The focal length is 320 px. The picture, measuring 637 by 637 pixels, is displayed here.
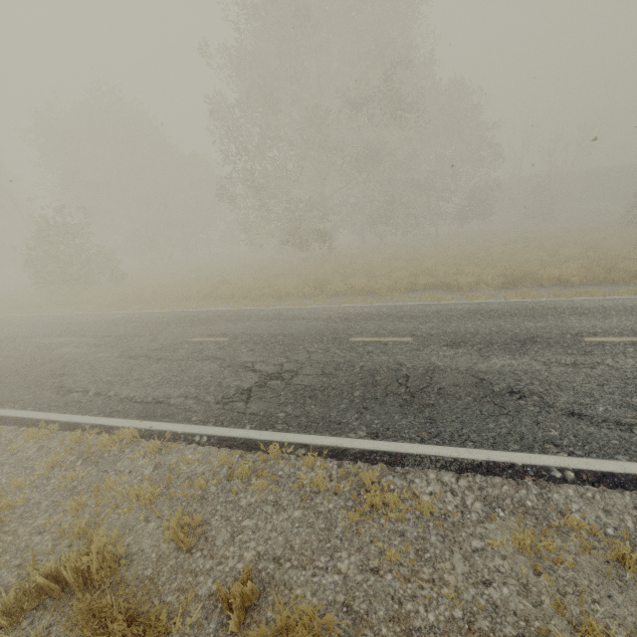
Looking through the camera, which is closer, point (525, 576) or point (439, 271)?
point (525, 576)

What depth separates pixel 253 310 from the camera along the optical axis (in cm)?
1221

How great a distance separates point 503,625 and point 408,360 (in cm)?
436

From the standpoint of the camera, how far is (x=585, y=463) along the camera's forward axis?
12.6 feet

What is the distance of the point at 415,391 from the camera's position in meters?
5.56

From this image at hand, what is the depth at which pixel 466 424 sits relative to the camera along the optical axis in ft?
15.3

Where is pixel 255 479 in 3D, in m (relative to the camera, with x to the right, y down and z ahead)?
(-0.86, 2.18, 4.32)

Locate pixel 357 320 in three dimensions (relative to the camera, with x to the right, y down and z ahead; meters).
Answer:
(1.16, 0.07, 9.42)

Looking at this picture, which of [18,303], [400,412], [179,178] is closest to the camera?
[400,412]

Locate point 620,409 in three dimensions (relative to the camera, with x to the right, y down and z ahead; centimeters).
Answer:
(435, 131, 459)

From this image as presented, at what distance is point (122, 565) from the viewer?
3.38 metres

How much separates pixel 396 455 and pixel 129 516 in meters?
3.49

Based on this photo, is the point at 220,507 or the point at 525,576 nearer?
the point at 525,576

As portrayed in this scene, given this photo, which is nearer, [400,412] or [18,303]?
[400,412]

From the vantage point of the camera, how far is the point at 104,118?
27234 mm

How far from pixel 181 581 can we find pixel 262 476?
1.40 m

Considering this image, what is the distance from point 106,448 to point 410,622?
491 cm

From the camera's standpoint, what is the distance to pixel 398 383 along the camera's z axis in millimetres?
5855

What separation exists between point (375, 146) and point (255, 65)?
28.4 feet

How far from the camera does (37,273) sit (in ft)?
60.8

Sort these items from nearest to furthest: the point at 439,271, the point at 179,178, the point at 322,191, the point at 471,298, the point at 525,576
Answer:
the point at 525,576
the point at 471,298
the point at 439,271
the point at 322,191
the point at 179,178

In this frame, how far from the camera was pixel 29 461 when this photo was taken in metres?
5.21
